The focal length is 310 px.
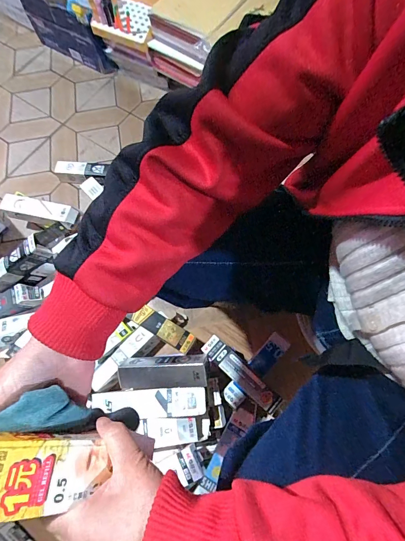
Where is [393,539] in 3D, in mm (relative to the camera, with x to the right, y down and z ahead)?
(128, 181, 209)

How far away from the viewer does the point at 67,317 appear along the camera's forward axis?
272 millimetres

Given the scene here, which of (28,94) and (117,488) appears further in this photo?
(28,94)

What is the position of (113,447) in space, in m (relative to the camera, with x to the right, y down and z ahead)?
(-0.073, 0.146, 0.257)

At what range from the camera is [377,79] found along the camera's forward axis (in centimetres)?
18.3

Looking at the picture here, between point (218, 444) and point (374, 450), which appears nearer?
point (374, 450)

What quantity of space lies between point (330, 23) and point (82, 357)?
0.307 meters

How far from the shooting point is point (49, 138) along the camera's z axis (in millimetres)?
936

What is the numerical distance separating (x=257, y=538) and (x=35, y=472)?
0.537 feet

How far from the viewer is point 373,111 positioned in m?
0.195

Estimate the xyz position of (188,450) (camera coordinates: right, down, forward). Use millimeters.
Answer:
(-25, 318, 551)

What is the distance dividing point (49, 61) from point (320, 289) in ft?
3.909

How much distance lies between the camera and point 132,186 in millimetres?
265

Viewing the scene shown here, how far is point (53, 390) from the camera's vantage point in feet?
0.871

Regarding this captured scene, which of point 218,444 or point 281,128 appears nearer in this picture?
point 281,128

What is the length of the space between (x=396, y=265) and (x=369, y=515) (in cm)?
18.1

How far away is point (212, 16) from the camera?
74.3 cm

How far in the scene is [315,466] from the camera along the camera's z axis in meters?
0.316

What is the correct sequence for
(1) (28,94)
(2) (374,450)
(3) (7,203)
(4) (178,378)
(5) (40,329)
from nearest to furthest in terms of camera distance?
(5) (40,329), (2) (374,450), (4) (178,378), (3) (7,203), (1) (28,94)

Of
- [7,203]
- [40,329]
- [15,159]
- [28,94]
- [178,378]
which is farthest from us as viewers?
[28,94]

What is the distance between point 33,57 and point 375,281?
132.9cm

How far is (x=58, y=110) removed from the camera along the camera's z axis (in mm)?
961

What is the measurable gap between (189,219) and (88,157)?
2.477ft
